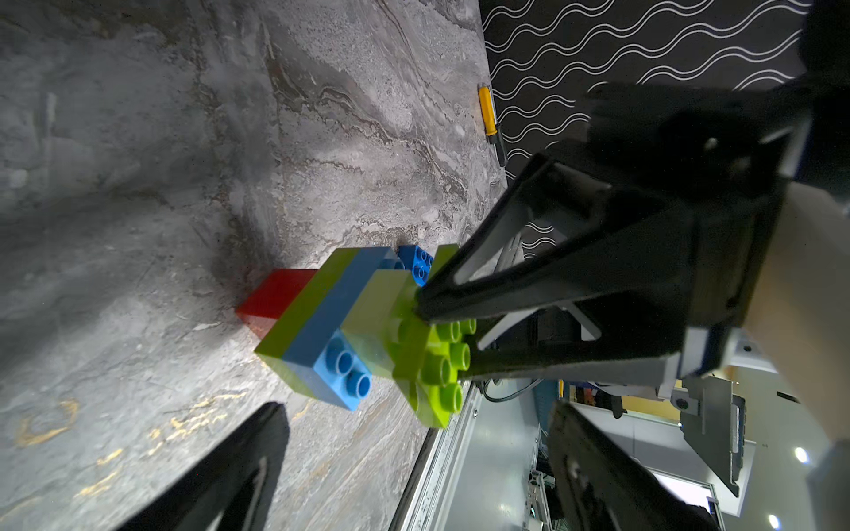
(1) Distance the end effector must still advance to come level with the lime green plastic brick at <436, 391>?
A: 4.8 cm
B: 1.0 cm
C: 10.3 cm
D: 2.2 cm
Solution: B
(2) i need the depth for the stacked-brick carrot at <322, 317>
A: 2.8 cm
B: 12.5 cm
C: 7.6 cm
D: 4.6 cm
Solution: B
(3) what's the side-to-side gap from the fingers to the stacked-brick carrot at <322, 317>
A: 4.1 cm right
B: 4.1 cm left
Solution: B
(4) I need to line up with the lime green plastic brick at <436, 391>. How far sideways? (in centimetres)
Solution: 0.6 cm right.
